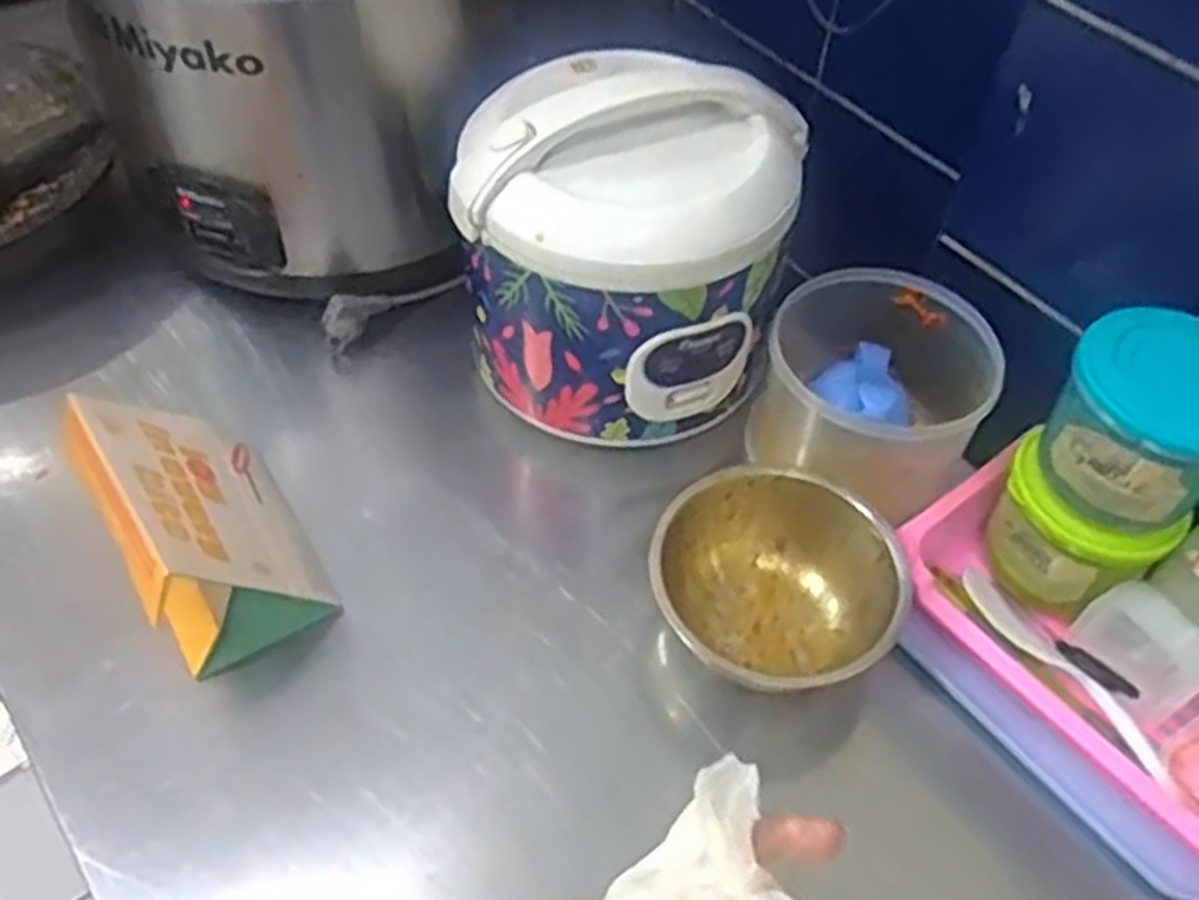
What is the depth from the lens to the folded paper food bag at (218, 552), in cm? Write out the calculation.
Edges: (76, 394), (216, 674)
True span across the view ≈ 22.2 cm
Span in pixels = sqrt((216 - 76)^2 + (674 - 394)^2) = 313 px
Focal length ≈ 1020 px
Distance = focal length * true span / span in pixels = 1020 * 22.2 / 313 = 72.3 cm
